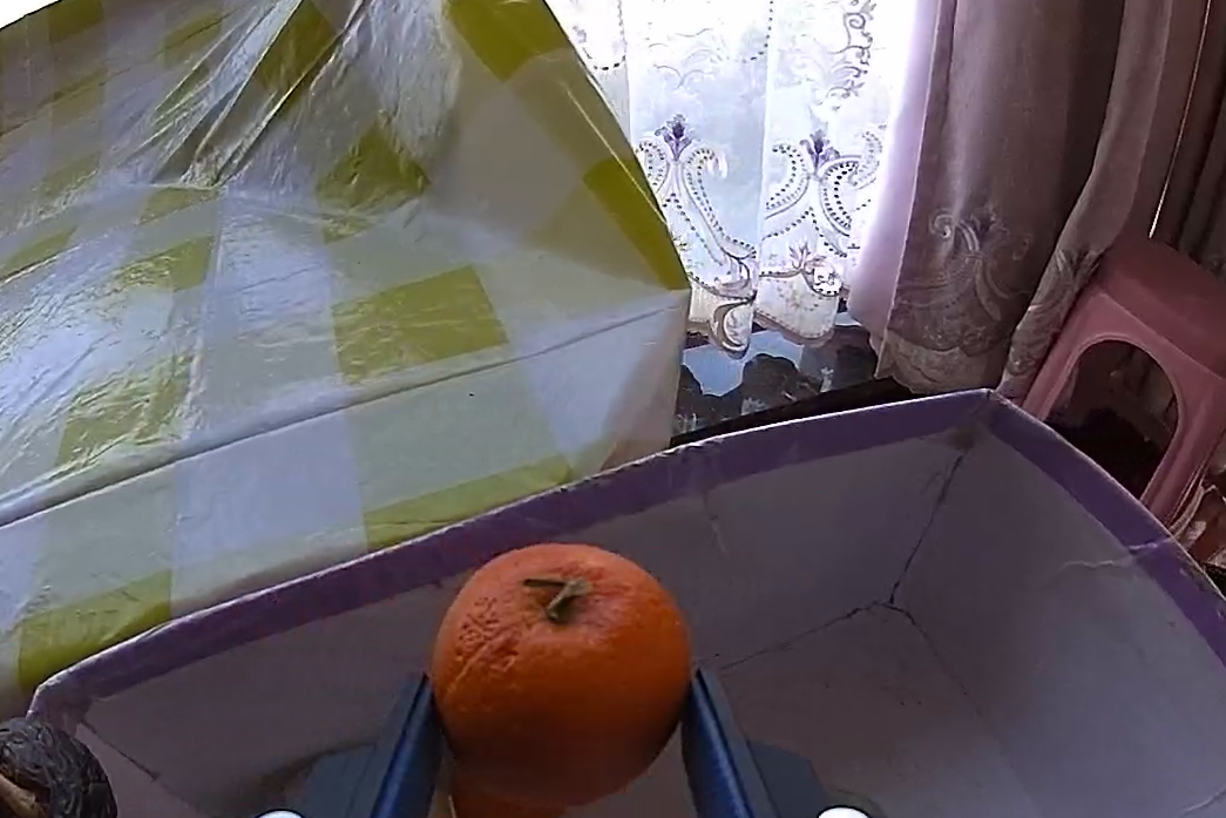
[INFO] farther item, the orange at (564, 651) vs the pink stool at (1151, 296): pink stool
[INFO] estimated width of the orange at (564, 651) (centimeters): 4.0
